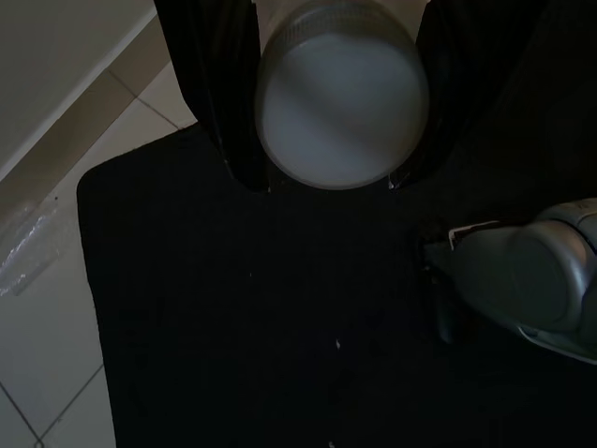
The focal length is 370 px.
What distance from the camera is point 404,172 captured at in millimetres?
90

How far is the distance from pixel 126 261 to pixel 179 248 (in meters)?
0.098

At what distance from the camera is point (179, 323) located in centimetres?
57.0

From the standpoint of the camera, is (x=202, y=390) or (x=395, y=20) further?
(x=202, y=390)

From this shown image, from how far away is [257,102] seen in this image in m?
0.077

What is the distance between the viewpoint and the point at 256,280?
22.42 inches

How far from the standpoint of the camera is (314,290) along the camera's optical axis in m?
0.550

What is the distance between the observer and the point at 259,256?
1.904ft

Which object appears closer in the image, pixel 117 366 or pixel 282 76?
pixel 282 76

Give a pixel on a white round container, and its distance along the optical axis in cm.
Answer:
(340,93), 7.5 cm

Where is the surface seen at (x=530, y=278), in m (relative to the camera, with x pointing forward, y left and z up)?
(0.248, -0.158, -0.037)

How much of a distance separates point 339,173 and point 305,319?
48.1 cm

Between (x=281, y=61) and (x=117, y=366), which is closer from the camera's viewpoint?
(x=281, y=61)

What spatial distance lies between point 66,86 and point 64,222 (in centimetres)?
24.2

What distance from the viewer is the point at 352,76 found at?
0.239 feet

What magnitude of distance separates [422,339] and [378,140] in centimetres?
48.4

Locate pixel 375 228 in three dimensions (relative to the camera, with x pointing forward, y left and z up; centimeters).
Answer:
(55.7, -11.5, -0.7)

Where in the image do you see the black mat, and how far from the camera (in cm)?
(231, 308), 56.2 cm

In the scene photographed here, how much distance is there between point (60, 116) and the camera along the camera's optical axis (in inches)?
25.46
